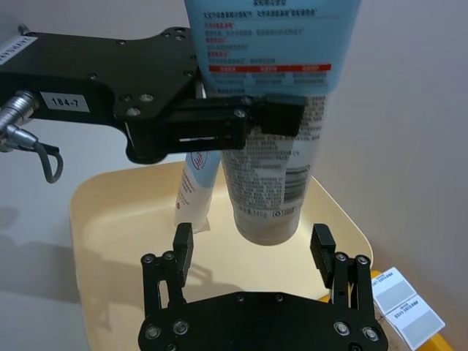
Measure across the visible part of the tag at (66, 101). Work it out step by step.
Real size ≈ 2.0 cm
Edge pixels: (44, 100), (86, 103)
Size in the image = √((86 − 44)² + (103 − 100)²) = 42 px
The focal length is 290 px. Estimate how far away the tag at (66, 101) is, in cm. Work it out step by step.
Distance = focal length × real size / size in the image = 290 × 2.0 / 42 = 13.8 cm
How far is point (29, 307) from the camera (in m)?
0.319
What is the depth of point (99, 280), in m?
0.352
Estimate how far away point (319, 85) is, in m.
0.125
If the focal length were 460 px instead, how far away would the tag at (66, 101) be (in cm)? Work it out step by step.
Distance = focal length × real size / size in the image = 460 × 2.0 / 42 = 21.9 cm
